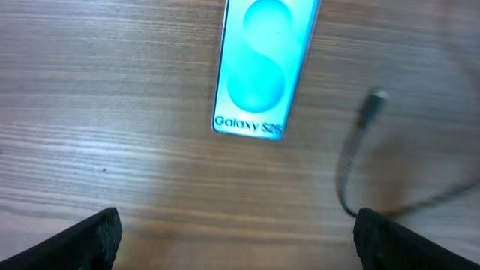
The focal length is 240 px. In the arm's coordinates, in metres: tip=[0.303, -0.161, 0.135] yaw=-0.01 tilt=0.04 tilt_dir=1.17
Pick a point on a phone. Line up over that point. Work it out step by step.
Phone: pixel (267, 25)
Where the gripper would land: (237, 110)
Offset right in the picture ≈ 0.024 m
Offset up in the picture ≈ 0.071 m
Picture right, in the arm's axes = (cos(yaw), sin(yaw)) = (cos(-0.01), sin(-0.01)) = (1.000, -0.010)
Picture up, in the arm's axes = (-sin(yaw), cos(yaw)) = (0.010, 1.000)
Move = offset right * picture right + offset up * picture up = 0.024 * (1.000, -0.010) + 0.071 * (0.010, 1.000) = (0.025, 0.071) m
Target = tip + move = (0.303, -0.161) + (0.025, 0.071) = (0.328, -0.090) m
Length of the move = sqrt(0.025^2 + 0.071^2) = 0.075 m
Lined up before the move (within 0.02 m)? 0.075 >= 0.02, so no
